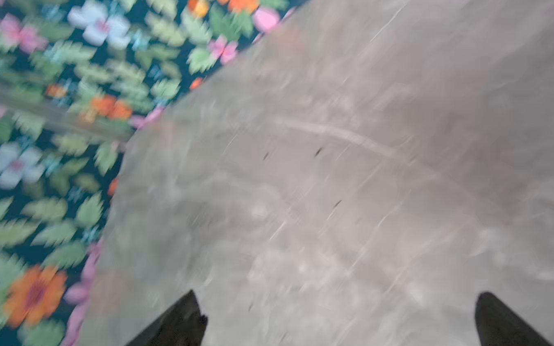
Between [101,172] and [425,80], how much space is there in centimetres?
89.2

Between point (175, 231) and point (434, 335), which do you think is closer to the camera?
point (434, 335)

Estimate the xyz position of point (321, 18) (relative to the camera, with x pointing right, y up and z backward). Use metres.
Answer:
(0.071, 0.229, -0.413)

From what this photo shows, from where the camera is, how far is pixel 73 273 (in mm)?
798

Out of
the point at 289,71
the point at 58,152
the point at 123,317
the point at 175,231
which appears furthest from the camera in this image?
the point at 58,152

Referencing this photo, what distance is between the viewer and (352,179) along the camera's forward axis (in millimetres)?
297

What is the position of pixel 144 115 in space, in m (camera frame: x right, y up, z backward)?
(-0.338, 0.148, -0.818)

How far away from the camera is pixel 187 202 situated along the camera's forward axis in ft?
1.809

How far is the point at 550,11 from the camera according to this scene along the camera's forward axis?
0.186 meters

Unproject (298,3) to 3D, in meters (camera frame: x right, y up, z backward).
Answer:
(0.040, 0.289, -0.480)

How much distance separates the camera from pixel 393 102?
0.281 meters

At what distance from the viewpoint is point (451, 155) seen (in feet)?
0.731

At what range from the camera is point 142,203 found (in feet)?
2.283

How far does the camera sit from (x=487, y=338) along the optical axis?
7.9 cm

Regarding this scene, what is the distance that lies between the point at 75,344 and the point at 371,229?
2.606ft

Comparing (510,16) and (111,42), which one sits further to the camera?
(111,42)

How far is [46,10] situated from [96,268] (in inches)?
20.44

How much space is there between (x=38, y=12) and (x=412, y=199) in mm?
684

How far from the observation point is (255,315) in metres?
0.354

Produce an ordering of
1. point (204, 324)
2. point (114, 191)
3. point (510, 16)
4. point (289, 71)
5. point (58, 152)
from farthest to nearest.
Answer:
point (114, 191) → point (58, 152) → point (289, 71) → point (510, 16) → point (204, 324)

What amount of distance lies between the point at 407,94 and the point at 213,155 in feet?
1.195

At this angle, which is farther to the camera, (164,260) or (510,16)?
(164,260)

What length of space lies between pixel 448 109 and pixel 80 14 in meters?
0.636
